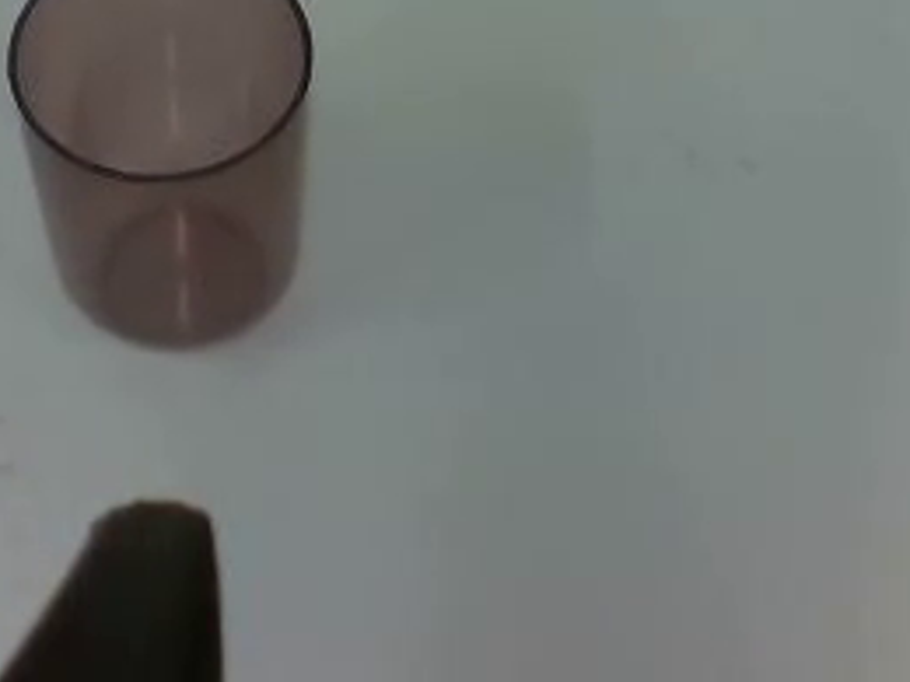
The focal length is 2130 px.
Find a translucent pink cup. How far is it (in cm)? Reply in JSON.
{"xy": [159, 54], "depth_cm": 52.7}
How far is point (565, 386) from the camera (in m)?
0.550
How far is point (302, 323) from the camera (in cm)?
56.1
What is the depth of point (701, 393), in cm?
54.9
